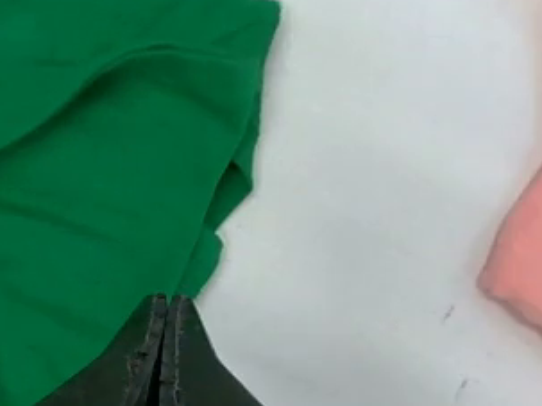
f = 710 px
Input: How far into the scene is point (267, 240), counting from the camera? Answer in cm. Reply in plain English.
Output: 31.0 centimeters.
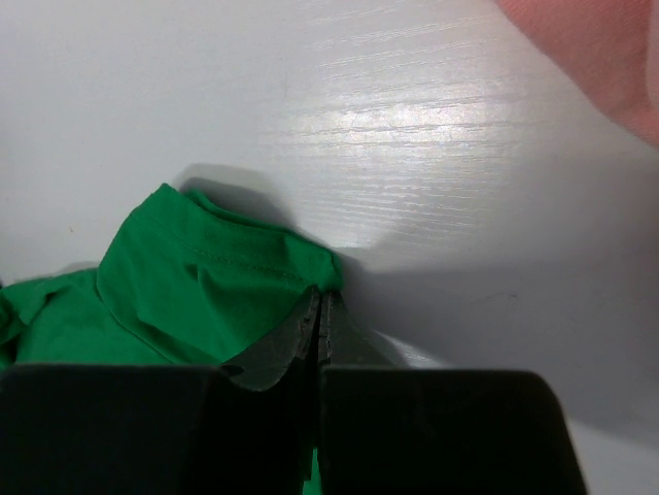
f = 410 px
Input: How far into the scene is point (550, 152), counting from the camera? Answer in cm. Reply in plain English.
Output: 9.8 centimeters.
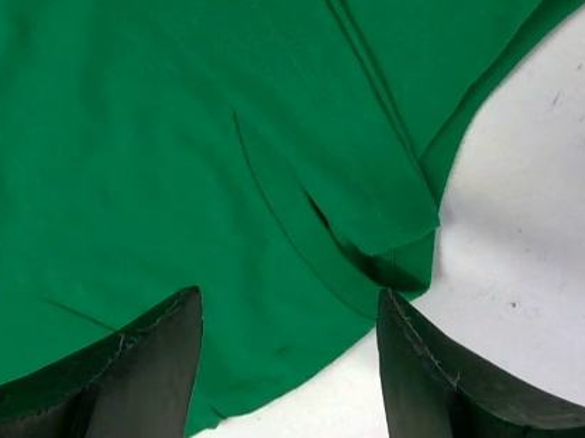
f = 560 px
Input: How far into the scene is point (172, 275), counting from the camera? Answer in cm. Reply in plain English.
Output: 26.0 centimeters.
